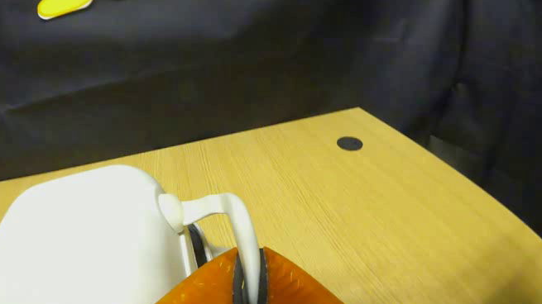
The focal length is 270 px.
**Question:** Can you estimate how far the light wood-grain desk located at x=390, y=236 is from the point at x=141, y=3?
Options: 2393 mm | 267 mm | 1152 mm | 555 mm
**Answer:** 555 mm

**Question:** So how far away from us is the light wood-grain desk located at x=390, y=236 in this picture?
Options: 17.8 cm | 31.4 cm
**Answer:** 31.4 cm

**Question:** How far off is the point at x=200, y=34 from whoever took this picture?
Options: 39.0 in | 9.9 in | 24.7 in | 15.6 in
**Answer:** 15.6 in

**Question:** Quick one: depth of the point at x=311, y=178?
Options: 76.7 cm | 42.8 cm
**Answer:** 42.8 cm

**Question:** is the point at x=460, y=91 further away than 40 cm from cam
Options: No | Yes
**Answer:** Yes

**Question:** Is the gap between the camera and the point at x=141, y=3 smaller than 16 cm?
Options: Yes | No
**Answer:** No

